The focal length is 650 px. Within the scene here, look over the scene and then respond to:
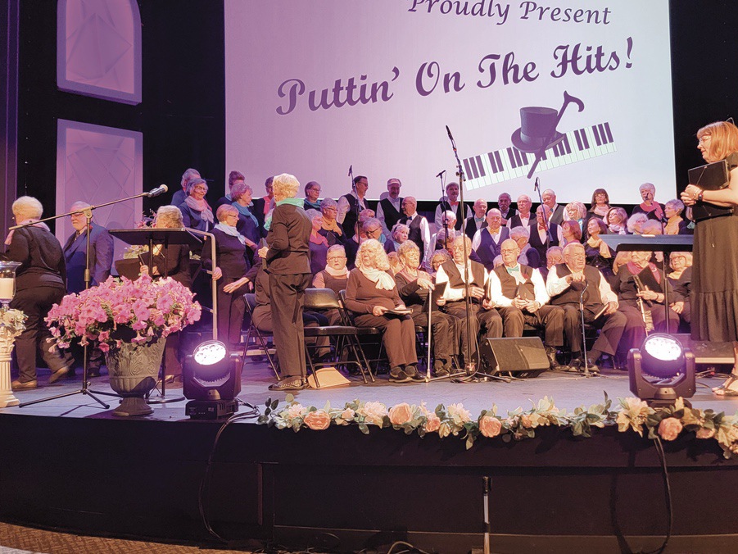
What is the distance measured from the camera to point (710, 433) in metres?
2.48

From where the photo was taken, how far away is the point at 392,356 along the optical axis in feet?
16.4

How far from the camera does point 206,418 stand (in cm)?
298

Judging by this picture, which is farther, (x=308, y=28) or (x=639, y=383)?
(x=308, y=28)

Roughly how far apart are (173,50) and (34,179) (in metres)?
2.45

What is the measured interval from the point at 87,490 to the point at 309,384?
5.91 feet

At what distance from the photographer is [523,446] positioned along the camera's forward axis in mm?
2631

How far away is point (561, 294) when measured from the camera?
230 inches

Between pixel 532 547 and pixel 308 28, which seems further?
pixel 308 28

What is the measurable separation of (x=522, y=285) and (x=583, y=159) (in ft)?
8.51

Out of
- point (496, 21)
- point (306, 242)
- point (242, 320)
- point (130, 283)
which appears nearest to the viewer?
point (130, 283)

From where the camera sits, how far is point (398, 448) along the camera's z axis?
8.97 ft

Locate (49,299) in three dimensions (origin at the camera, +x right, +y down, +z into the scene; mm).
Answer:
(-2417, 171, 5040)

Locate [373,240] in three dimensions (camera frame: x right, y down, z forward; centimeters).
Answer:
(4, -30, 542)

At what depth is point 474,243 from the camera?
709 cm

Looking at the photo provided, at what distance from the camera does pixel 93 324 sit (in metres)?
3.17

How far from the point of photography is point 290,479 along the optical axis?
2857 millimetres

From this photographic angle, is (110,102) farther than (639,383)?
Yes

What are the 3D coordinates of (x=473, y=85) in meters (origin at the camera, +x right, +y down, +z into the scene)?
(1.24, -2.27, 7.66)

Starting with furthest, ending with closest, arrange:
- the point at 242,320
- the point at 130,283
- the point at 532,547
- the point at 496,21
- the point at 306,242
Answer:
the point at 496,21 > the point at 242,320 > the point at 306,242 > the point at 130,283 > the point at 532,547

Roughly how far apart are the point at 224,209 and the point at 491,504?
3.96 m

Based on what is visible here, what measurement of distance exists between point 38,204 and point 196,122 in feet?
11.6

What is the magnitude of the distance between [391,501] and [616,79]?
6562mm
